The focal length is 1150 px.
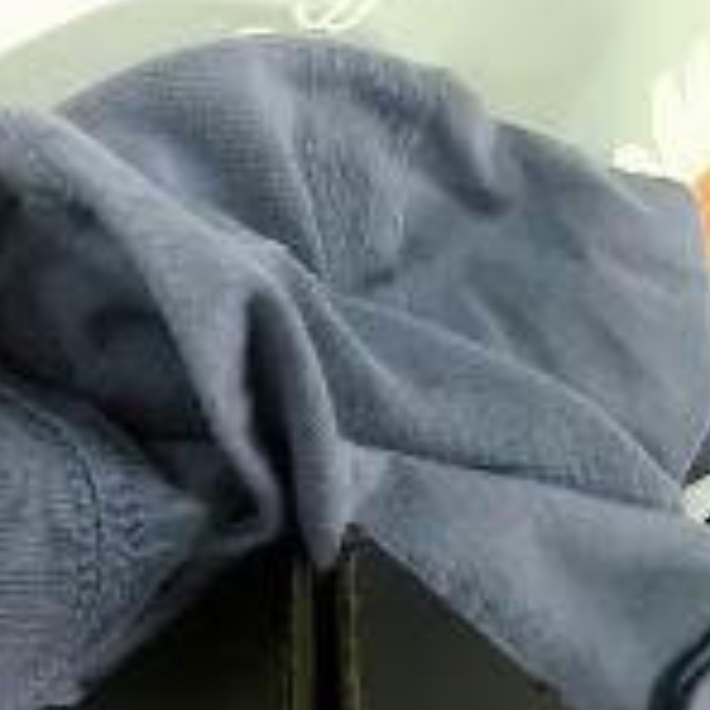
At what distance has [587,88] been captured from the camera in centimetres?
30.0

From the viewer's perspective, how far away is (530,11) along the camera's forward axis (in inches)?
10.84

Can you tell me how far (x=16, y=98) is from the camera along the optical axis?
0.633 feet

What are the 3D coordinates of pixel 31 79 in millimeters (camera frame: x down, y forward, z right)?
(-46, 194, -54)

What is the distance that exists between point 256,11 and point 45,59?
0.05m

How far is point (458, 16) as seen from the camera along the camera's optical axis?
25.9 cm

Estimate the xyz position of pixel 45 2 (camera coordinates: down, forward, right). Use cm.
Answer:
(-5.8, 19.1, -5.1)

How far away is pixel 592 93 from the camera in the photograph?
301 millimetres

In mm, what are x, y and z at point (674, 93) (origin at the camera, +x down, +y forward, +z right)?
(-73, 327, 89)

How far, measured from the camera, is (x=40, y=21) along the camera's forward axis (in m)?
0.19

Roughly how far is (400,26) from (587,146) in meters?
0.08

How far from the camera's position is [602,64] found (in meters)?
0.30

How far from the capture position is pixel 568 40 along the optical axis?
0.946 ft

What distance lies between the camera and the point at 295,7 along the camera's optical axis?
0.746 ft

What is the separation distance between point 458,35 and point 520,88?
0.089 feet

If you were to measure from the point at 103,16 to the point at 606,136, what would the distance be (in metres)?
0.16
